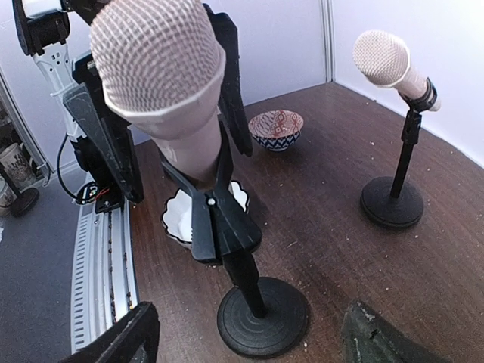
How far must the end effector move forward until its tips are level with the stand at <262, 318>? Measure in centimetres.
12.3 cm ahead.
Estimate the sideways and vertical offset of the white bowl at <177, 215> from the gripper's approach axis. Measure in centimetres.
The gripper should go 11.8 cm to the left and 13.7 cm down.
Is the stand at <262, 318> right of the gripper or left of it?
Right!
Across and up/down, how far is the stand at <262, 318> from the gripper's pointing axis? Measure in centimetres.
To center the stand at <262, 318> on the tool axis, the gripper moves 1.8 cm to the right and 17.2 cm down.
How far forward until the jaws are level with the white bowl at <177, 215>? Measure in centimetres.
That'd be 29.7 cm.
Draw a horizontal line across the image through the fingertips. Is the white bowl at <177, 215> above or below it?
The white bowl at <177, 215> appears above the fingertips in the image.
